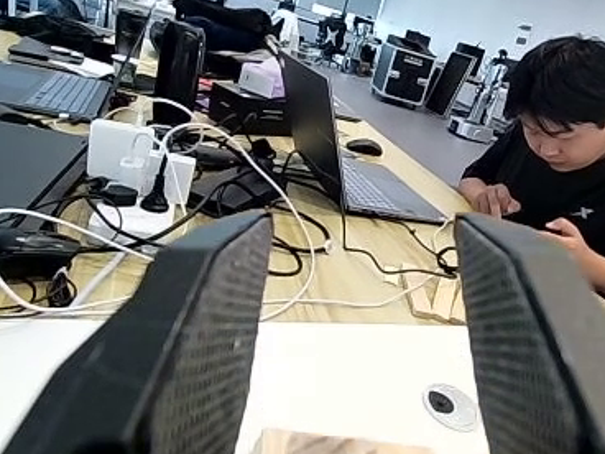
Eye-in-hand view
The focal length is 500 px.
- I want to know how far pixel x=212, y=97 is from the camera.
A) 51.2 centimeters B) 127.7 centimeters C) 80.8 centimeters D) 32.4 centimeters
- B
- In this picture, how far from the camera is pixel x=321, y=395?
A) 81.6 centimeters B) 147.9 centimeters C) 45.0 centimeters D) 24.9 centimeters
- C
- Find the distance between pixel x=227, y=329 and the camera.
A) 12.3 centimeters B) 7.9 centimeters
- B
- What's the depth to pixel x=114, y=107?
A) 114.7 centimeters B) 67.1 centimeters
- A
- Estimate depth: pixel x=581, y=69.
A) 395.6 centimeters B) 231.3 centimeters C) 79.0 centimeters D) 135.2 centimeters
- C
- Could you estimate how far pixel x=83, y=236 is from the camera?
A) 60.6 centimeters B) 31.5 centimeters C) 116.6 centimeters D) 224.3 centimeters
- A
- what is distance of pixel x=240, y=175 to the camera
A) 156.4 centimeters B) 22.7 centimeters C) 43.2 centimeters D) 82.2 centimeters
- D
